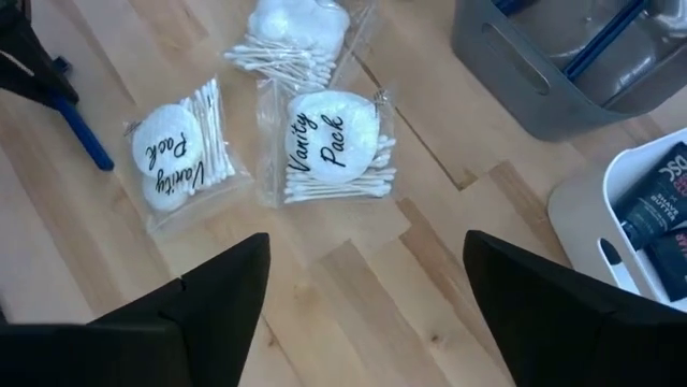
[request] Which is closer to the manipulator's fingertips, the white packet @ column 194, row 175 or the white bin @ column 583, row 199?
[reply] The white bin
[request] Determine whether the grey bin @ column 554, row 111 or the small dark tube @ column 652, row 205 is closer to the gripper's fingertip.
[reply] The grey bin
